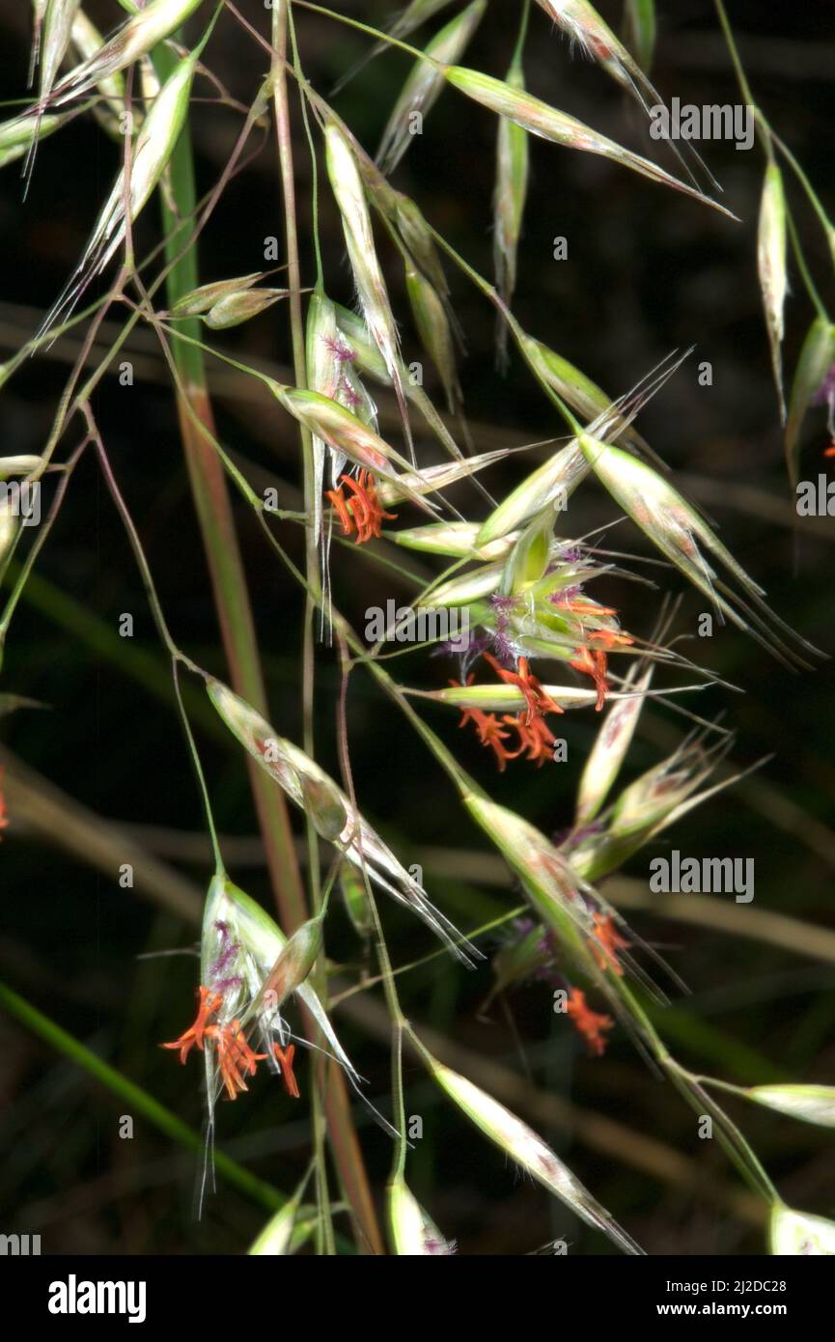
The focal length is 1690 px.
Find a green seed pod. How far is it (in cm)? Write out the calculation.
Location: (560, 127)
Opposite edges: (445, 71), (735, 216)
Span in the image = sqrt((735 - 445)**2 + (216 - 71)**2) = 324 px
True span ~ 1.3 cm
Distance = focal length * true span / span in the image = 1690 * 1.3 / 324 = 6.8 cm
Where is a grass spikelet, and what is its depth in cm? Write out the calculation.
Location: (365, 258)
Opposite edges: (330, 121), (414, 460)
Span in the image = sqrt((414 - 330)**2 + (460 - 121)**2) = 349 px
True span ~ 1.3 cm
Distance = focal length * true span / span in the image = 1690 * 1.3 / 349 = 6.3 cm
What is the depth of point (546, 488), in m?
0.063
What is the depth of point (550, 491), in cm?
6.3
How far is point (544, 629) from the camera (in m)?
0.065
